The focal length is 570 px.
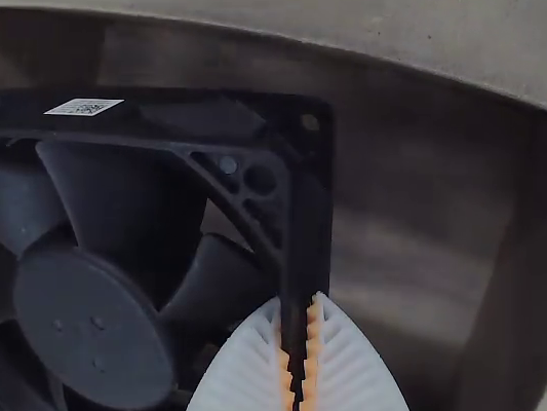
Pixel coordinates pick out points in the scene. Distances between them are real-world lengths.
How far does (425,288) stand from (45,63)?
0.154 meters

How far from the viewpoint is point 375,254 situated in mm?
194

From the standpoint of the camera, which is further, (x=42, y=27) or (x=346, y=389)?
(x=42, y=27)

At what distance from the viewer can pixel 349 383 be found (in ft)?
0.382

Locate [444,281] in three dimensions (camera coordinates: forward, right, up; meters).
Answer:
(0.189, 0.060, -0.026)

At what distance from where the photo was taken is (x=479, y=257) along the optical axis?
184 millimetres

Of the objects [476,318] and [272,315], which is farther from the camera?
[476,318]

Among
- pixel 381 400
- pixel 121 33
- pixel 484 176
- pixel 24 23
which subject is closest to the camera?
pixel 381 400

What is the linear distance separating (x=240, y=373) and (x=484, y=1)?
14.0 centimetres

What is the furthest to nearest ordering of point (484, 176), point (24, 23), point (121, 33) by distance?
point (121, 33) → point (484, 176) → point (24, 23)

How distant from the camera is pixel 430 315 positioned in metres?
0.193

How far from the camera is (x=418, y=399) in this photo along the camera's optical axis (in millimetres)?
201

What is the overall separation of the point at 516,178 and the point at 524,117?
0.021m

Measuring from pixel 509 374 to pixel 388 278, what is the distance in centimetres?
7.0

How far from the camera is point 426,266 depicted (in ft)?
0.622

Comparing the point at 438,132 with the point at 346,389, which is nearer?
the point at 346,389

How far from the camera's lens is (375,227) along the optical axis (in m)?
0.192

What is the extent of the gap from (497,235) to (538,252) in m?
0.041

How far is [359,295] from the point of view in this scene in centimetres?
19.9

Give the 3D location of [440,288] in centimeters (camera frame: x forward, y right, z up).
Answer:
(19.0, 5.8, -2.9)

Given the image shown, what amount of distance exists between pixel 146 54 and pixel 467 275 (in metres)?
0.143

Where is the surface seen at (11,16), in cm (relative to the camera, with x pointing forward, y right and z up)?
(14.6, -8.1, 5.9)

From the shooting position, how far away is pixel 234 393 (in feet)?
0.377
